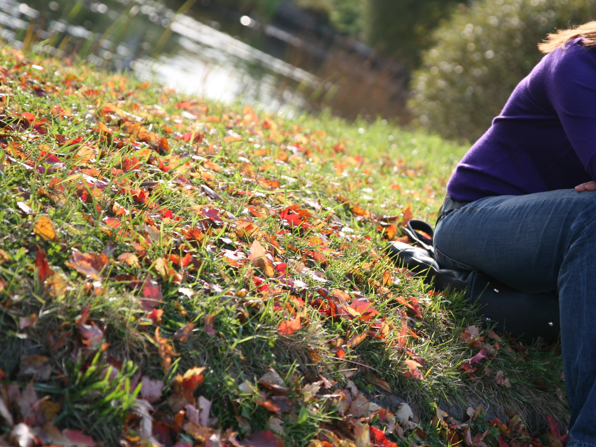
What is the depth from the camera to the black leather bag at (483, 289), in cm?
463.2
